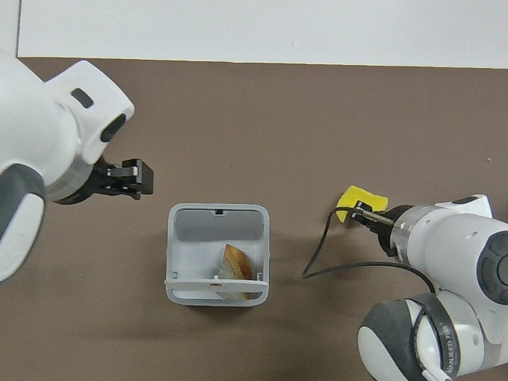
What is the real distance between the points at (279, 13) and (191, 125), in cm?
27.4
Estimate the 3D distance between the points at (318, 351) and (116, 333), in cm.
34.0
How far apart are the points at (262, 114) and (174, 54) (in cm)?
19.6
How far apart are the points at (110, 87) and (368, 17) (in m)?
0.68
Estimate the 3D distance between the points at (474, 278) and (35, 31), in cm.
85.6
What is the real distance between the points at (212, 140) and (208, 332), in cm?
34.0
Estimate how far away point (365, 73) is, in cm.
93.3
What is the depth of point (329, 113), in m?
0.93
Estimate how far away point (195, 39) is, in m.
0.94
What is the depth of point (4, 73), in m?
0.33
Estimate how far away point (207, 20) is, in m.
0.94
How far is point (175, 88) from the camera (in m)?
0.93
